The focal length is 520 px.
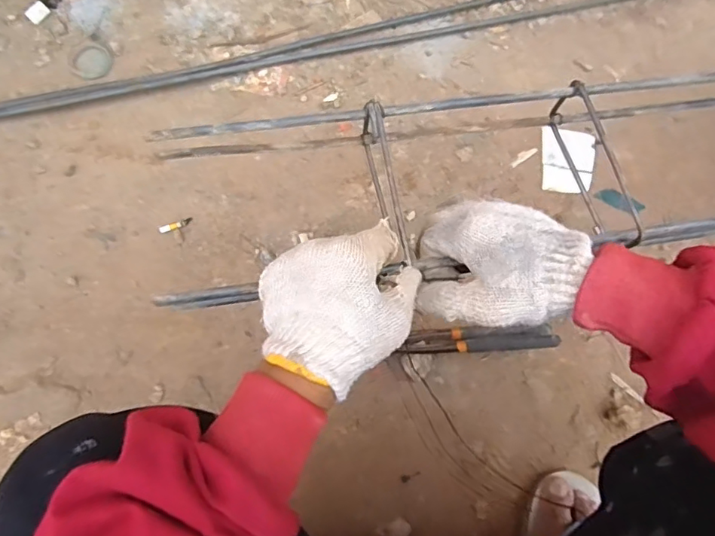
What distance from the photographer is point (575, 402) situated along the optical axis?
698mm

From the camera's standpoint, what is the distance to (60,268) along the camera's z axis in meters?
0.64

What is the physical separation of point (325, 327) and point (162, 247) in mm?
435

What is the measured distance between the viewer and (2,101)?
68.7 centimetres

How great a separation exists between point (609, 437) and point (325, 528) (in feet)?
1.18

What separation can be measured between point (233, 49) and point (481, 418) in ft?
1.96

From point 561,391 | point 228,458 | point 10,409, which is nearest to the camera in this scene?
point 228,458

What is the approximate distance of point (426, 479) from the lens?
0.66 meters

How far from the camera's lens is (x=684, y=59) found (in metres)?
0.80

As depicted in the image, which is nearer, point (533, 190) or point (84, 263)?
point (84, 263)

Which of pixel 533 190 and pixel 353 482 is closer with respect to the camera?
pixel 353 482

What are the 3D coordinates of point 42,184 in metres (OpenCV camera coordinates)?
(-0.424, -0.113, 0.664)

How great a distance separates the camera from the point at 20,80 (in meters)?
0.70

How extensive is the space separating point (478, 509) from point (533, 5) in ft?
2.40

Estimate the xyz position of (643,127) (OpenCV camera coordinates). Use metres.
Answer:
(0.416, -0.210, 0.780)

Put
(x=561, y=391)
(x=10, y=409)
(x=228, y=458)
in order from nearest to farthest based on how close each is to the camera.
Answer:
(x=228, y=458) → (x=10, y=409) → (x=561, y=391)

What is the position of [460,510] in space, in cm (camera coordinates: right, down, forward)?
(11.6, 27.6, 65.5)

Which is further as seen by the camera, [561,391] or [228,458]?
[561,391]

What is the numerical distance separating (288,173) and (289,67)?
165 mm

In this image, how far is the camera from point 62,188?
668 millimetres

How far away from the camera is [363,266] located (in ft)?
1.08

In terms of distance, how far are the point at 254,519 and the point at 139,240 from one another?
19.21 inches

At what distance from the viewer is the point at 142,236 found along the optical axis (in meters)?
0.68
